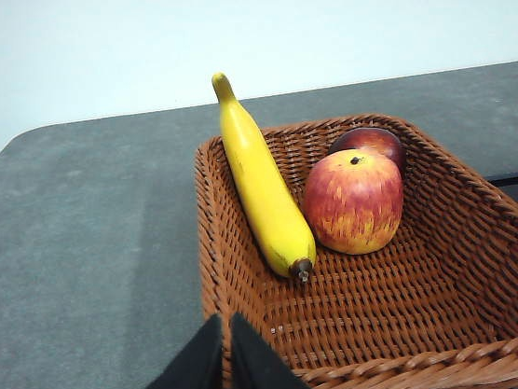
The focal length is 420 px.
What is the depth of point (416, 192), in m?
0.338
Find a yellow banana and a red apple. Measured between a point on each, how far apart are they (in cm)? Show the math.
Yellow banana: at (280, 229), depth ≈ 28.4 cm
Red apple: at (353, 198), depth ≈ 28.1 cm
Gap across the image ≈ 5.2 cm
Depth gap = 28.4 - 28.1 = 0.3 cm
Distance = √(gap across the image² + depth gap²) = √(5.2² + 0.3²) = 5.2 cm
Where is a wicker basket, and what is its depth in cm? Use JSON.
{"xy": [411, 321], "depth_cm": 25.9}
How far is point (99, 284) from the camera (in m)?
0.337
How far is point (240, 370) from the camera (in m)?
0.099
